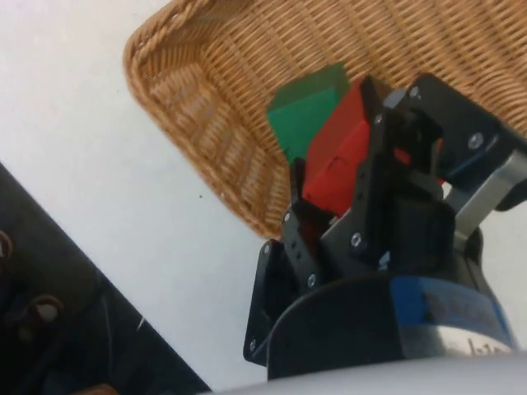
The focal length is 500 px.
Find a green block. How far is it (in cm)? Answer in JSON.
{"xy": [302, 104], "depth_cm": 32.1}
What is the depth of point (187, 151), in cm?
36.2
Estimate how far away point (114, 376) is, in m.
1.350
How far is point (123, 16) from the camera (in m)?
0.386
